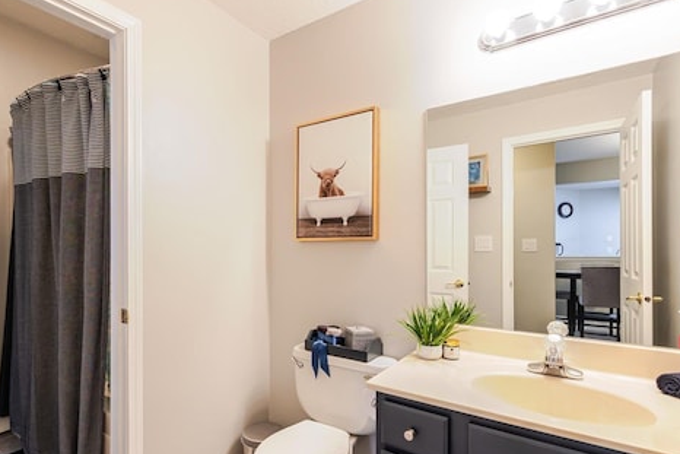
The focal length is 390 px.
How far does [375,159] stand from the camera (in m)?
1.85

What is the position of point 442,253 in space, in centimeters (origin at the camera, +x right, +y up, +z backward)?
(43, -12, -170)

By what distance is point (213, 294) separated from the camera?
184 cm

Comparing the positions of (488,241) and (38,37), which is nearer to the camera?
(488,241)

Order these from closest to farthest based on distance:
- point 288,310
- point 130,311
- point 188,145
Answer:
point 130,311 < point 188,145 < point 288,310

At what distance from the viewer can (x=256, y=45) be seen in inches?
85.1

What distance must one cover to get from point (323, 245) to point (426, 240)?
1.78ft

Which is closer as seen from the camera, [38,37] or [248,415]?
[248,415]

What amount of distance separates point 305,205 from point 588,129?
1210mm

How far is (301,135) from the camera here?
207 cm

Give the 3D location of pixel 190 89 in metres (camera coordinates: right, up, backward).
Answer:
(-0.71, 0.64, -1.77)

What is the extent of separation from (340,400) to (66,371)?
1302 millimetres

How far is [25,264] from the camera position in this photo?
2.00 metres

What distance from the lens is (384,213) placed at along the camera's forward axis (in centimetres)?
184

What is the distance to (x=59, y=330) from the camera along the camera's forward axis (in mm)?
1698

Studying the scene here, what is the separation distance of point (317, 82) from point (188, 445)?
1.90 m

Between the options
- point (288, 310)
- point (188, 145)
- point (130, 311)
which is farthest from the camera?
point (288, 310)

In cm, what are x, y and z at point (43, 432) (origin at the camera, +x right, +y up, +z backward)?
(-152, -105, -177)

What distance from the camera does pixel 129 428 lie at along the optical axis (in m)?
1.41

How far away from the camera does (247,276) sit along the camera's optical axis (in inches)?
80.8

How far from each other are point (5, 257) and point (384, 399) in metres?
2.54

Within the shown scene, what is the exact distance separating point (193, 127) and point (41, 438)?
5.78 feet

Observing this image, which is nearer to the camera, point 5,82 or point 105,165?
point 105,165
